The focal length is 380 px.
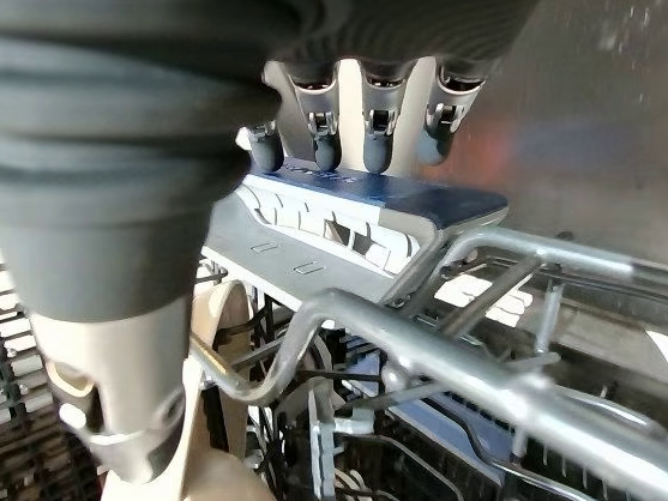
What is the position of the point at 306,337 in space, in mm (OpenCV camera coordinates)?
(-8, 26, 112)

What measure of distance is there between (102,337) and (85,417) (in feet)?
0.068

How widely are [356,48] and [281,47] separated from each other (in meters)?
0.016

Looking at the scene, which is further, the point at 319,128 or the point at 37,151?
the point at 319,128

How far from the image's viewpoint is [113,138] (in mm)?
54

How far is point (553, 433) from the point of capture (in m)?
0.064

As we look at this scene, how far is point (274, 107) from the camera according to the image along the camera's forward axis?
7.1cm

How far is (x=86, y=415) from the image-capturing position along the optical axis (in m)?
0.074

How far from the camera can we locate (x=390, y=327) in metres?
0.087

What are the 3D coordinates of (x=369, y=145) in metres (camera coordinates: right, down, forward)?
(0.017, -0.050, 0.185)

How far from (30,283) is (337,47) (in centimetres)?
6.7

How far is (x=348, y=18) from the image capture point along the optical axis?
2.51 inches

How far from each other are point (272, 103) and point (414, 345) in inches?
2.19

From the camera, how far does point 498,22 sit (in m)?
0.074

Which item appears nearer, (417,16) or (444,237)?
(417,16)

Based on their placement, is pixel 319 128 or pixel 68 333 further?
pixel 319 128

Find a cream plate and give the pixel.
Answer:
(229, 486)

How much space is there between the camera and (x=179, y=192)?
0.199ft

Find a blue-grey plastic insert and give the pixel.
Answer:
(367, 199)
